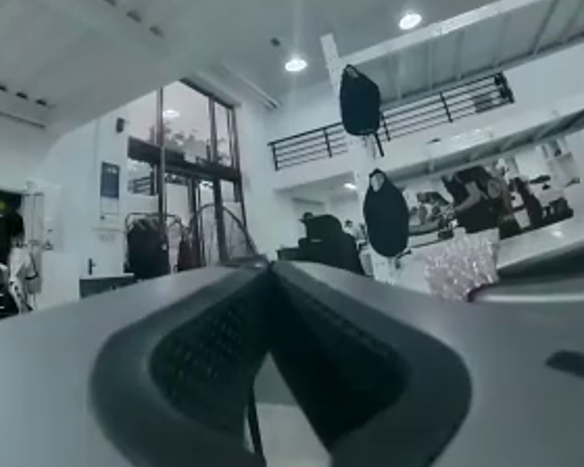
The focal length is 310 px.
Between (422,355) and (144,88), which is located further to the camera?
(144,88)

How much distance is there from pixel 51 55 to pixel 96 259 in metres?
2.194

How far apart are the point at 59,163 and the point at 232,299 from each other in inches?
147.40

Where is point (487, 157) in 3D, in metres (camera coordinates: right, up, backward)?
(0.950, 0.306, -1.388)

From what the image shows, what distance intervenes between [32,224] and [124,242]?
1283mm

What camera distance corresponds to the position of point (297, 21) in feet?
6.627

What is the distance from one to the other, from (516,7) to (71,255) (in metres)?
3.690

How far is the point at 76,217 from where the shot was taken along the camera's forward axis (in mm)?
3021

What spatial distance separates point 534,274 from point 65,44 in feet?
9.299

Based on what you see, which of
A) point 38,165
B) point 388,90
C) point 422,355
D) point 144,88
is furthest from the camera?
point 38,165

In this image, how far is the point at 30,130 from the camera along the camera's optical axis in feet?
8.286

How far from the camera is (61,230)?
280.5 centimetres

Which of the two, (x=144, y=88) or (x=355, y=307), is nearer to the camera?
(x=355, y=307)

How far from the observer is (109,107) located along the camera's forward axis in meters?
2.472

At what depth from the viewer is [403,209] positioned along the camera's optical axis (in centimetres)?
98.1

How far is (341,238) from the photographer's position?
2201mm

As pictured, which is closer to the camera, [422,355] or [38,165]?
[422,355]

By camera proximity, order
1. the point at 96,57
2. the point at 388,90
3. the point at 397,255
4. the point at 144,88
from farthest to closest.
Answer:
the point at 144,88, the point at 96,57, the point at 388,90, the point at 397,255

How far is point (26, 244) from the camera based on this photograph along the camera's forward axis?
234.2 cm

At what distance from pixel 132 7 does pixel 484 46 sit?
219.9cm

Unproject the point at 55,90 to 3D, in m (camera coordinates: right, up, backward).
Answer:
(-2.337, 1.220, -2.360)

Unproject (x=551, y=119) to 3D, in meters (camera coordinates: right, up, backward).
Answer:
(0.847, 0.290, -0.824)

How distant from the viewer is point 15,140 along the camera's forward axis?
2381mm
